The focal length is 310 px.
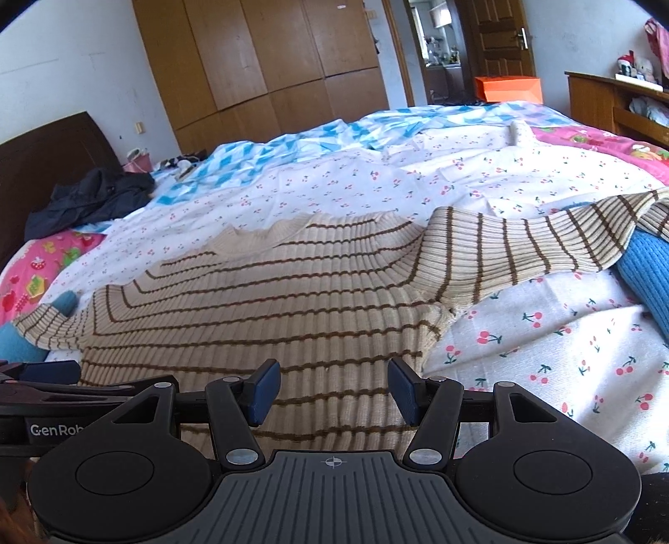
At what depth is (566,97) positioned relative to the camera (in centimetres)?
145.7

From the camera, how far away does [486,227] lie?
24.2 centimetres

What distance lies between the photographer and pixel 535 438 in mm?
53

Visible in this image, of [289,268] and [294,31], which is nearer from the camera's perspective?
[289,268]

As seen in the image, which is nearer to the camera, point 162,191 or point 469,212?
point 469,212

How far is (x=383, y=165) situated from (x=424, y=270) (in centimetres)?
28.6

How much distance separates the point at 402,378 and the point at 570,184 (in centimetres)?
39.6

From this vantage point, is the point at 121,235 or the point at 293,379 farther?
the point at 121,235

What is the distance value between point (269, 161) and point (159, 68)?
202.9cm

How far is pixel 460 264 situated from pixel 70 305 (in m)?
0.599

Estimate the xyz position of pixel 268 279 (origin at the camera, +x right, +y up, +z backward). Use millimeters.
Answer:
(-67, -7, -317)

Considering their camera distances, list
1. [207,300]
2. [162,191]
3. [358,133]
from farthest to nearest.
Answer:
[162,191] > [358,133] > [207,300]

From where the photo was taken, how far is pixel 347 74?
6.437 ft

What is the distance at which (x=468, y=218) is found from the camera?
241 mm

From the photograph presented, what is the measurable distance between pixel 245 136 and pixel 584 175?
91.06 inches

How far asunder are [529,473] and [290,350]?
0.204 m

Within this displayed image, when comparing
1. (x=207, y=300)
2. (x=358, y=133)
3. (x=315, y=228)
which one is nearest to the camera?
(x=207, y=300)

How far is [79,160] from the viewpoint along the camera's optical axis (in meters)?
1.021

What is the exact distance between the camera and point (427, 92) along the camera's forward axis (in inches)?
139.07

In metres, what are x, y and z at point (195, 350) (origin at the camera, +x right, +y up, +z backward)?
(-0.123, -0.068, -0.253)

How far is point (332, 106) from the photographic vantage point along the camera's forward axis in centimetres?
210.0

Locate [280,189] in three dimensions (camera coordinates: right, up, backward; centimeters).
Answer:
(-9.8, 15.0, -55.2)

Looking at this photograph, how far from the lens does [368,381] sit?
0.193 metres
